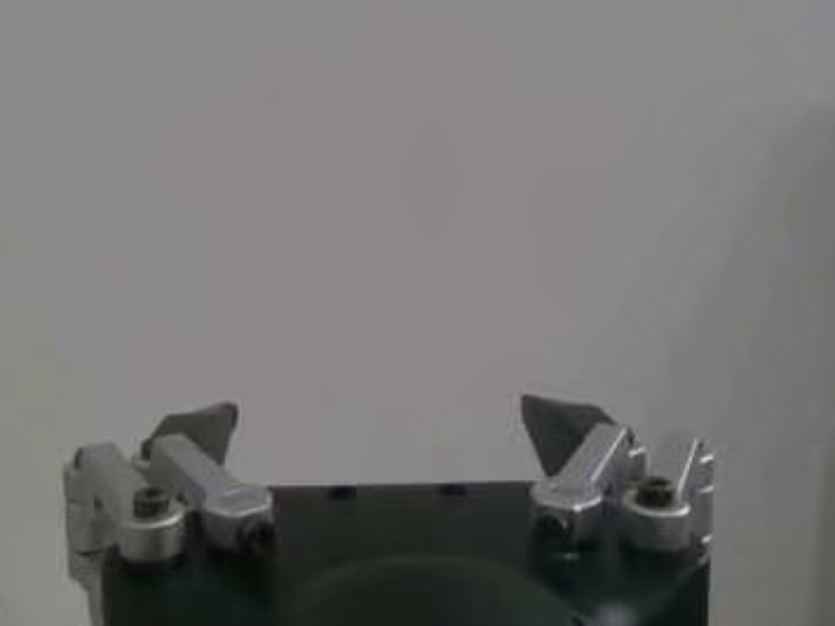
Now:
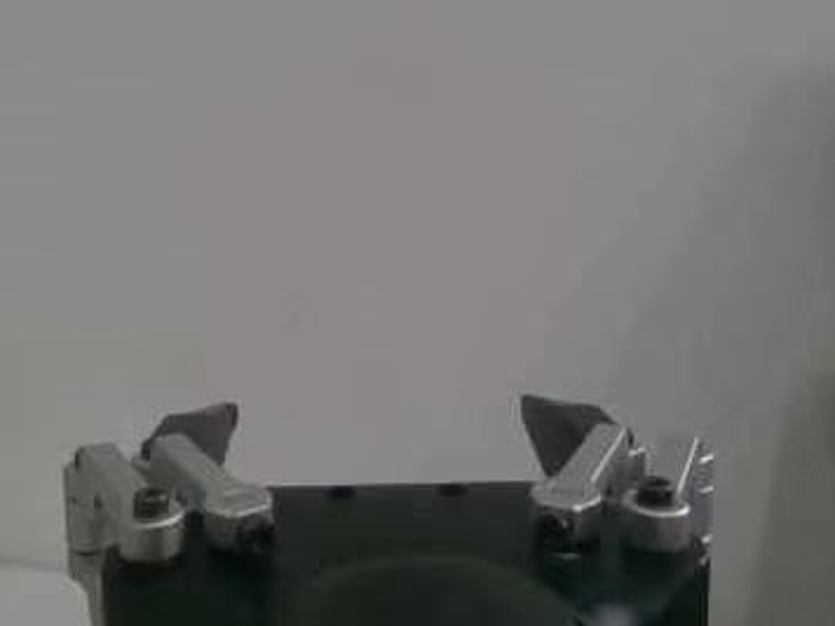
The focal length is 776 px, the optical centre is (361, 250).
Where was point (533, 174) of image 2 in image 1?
[553, 237]
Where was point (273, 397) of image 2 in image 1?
[308, 478]
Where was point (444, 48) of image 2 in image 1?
[456, 119]
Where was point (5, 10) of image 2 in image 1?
[27, 111]
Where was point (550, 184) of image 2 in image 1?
[570, 246]
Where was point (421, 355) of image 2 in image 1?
[453, 426]
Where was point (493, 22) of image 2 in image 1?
[503, 90]
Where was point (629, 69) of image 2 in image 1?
[641, 127]
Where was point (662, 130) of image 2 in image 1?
[678, 184]
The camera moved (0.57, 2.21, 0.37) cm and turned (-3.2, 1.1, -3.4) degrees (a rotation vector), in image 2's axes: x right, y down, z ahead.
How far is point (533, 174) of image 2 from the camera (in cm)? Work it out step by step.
Same point in image 1: (553, 237)
Lens distortion: small
With the camera's turn undone = (553, 237) rotated by (3.2, -1.1, 3.4) degrees = (539, 205)
Disparity in y = 205 - 174 = 31 px
Pixels from centre = 205 - 250 = -45 px
Depth = (focal length × move down - pixels from centre × move ahead) / disparity = (776 × 2.21 - (-45) × 0.37) / 31 = (1714.96 - (-16.65)) / 31 = 1731.61 / 31 = 55.9 cm
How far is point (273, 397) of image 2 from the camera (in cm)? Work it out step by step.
Same point in image 1: (308, 478)
Lens distortion: small
With the camera's turn undone = (308, 478) rotated by (3.2, -1.1, 3.4) degrees = (282, 428)
Disparity in y = 428 - 397 = 31 px
Pixels from centre = 428 - 250 = 178 px
Depth = (focal length × move down - pixels from centre × move ahead) / disparity = (776 × 2.21 - 178 × 0.37) / 31 = (1714.96 - 65.86) / 31 = 1649.1 / 31 = 53.2 cm
